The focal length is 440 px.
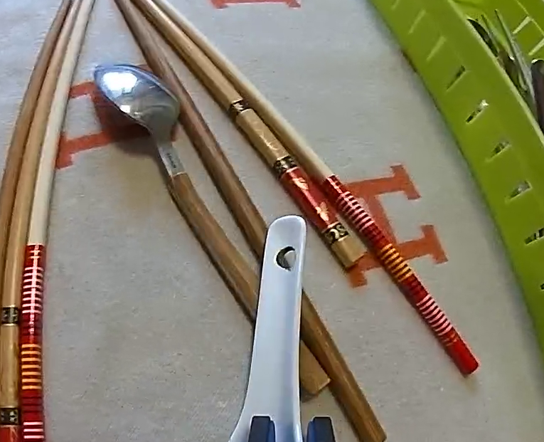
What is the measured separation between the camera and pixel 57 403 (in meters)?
0.113

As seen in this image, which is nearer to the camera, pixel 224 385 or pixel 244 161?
pixel 224 385

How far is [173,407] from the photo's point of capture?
121mm

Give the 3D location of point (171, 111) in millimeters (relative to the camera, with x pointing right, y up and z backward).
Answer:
(-37, 42, -159)

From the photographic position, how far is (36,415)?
0.107 meters

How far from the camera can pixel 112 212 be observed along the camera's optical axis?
0.144 metres

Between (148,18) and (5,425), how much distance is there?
17.8cm

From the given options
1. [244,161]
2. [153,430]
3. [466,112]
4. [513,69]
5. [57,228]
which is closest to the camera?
[153,430]

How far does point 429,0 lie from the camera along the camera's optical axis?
0.613ft

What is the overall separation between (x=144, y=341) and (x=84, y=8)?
0.536 feet

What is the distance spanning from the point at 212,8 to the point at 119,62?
58 millimetres

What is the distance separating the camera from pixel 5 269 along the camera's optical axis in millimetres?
122

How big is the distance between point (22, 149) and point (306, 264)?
0.113 meters

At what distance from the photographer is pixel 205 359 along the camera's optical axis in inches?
5.10

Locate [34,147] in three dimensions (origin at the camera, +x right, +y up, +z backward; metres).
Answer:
(-0.086, 0.031, -0.144)

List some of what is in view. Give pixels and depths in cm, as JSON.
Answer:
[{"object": "brown chopsticks", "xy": [227, 180], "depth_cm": 15.5}, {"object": "white ceramic spoon", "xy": [278, 324], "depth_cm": 13.2}, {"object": "wooden handle", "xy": [218, 244], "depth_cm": 14.3}]

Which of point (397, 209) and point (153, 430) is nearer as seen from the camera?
point (153, 430)

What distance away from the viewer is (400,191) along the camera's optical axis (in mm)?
176
